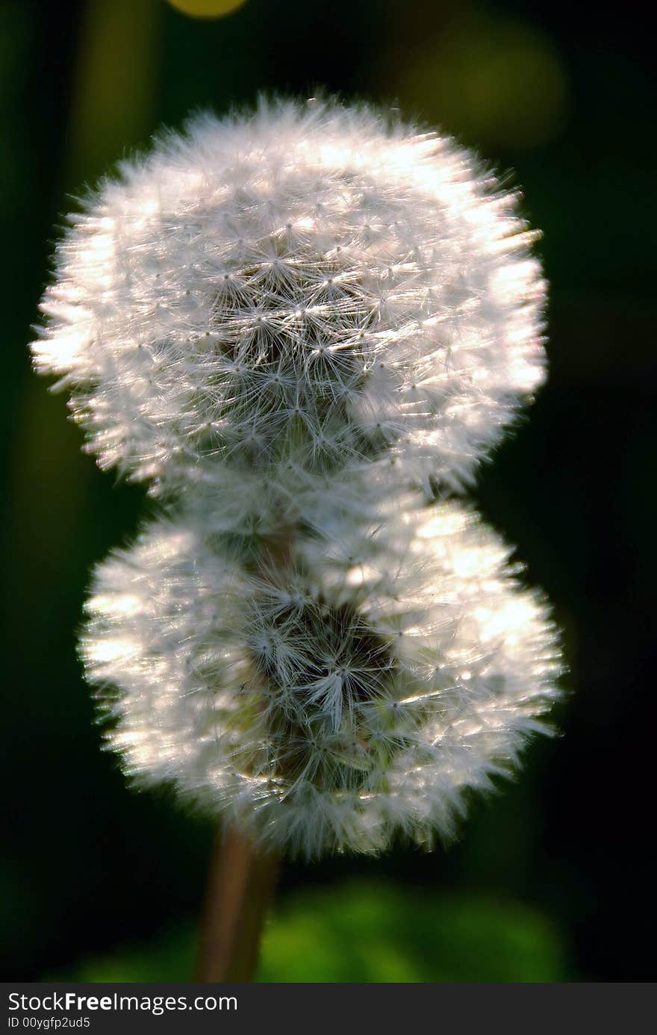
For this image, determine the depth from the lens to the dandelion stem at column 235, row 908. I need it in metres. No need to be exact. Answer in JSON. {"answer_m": 0.12}
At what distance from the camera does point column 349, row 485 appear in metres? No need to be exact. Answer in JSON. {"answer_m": 0.12}
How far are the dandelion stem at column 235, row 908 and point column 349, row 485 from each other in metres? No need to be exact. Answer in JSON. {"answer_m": 0.04}
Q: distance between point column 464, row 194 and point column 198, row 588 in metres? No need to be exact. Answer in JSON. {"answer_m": 0.05}
